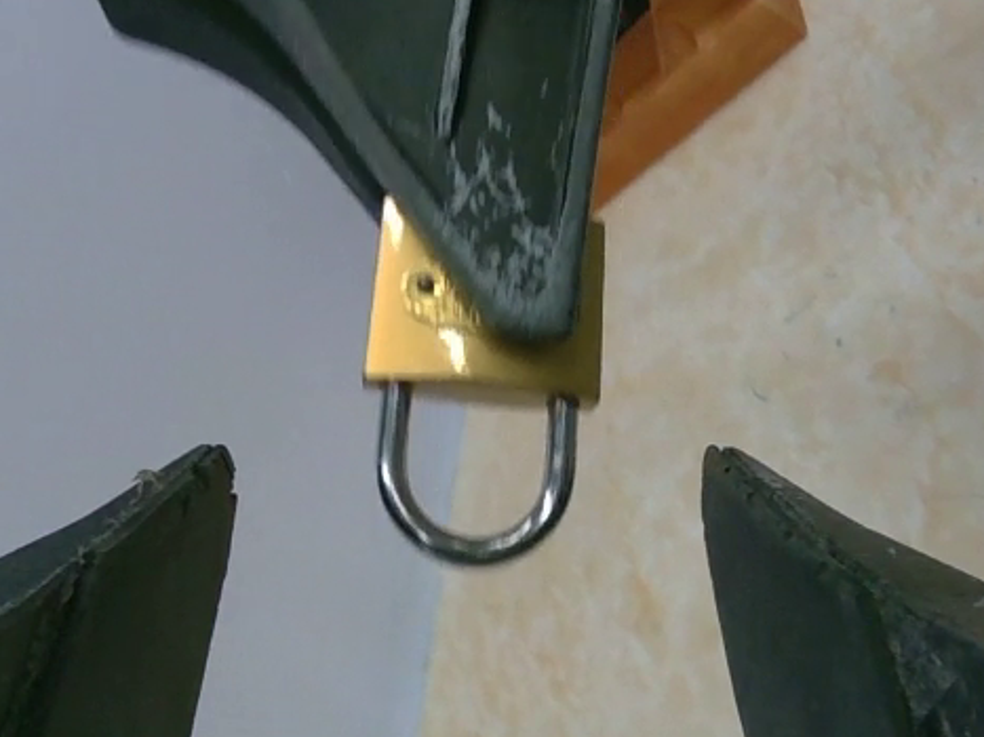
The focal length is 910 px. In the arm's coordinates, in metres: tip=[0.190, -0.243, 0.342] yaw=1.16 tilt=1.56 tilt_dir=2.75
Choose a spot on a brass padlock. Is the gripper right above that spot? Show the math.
Brass padlock: at (435, 354)
Going straight down, the gripper lands at: (465, 474)
Error right in the picture ≈ 0.016 m, ignoring height (the point only appears left of the landing spot because of the viewpoint)
Error up in the picture ≈ 0.007 m
Picture right, in the arm's axes = (cos(yaw), sin(yaw)) = (cos(1.16), sin(1.16)) = (0.399, 0.917)
Picture up, in the arm's axes = (-sin(yaw), cos(yaw)) = (-0.917, 0.399)
Move = error right × picture right + error up × picture up = 0.016 × (0.399, 0.917) + 0.007 × (-0.917, 0.399) = (0.000, 0.017) m
New position = tip + move = (0.190, -0.243) + (0.000, 0.017) = (0.190, -0.226) m
Length of the move = √(0.000² + 0.017²) = 0.017 m
Lined up (within 0.02 m)? 0.017 < 0.02, so yes
